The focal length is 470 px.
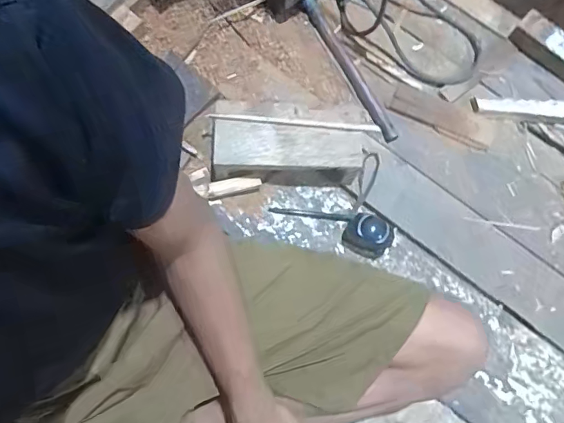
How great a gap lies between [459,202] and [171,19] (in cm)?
57.0

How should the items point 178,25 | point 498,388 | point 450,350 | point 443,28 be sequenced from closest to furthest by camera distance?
point 450,350
point 498,388
point 178,25
point 443,28

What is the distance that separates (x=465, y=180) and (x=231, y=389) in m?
0.53

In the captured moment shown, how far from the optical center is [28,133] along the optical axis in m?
0.19

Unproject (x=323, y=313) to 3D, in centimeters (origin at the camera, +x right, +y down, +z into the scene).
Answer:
(4.7, 11.5, 52.9)

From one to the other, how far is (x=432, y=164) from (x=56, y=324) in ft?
2.01

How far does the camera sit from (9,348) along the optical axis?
1.403ft

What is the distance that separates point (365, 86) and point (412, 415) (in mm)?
532

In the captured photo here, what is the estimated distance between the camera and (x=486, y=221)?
775 millimetres

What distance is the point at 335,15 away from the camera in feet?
2.80

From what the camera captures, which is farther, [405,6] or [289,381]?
[405,6]

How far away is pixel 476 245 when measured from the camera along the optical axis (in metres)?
0.77

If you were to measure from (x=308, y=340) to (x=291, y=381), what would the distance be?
0.173 feet

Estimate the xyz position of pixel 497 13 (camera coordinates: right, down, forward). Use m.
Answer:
(0.407, -0.374, 0.885)

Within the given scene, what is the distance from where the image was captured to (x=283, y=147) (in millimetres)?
702

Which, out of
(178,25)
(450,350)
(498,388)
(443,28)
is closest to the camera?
(450,350)

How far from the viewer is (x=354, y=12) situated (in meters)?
0.88

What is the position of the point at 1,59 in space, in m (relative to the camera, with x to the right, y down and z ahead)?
(-0.103, -0.056, 0.173)

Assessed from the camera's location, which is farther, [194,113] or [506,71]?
[506,71]

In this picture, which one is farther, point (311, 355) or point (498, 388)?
point (498, 388)

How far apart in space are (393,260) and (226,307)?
365mm

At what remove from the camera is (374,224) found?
2.340ft

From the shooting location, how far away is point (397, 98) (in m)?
0.81
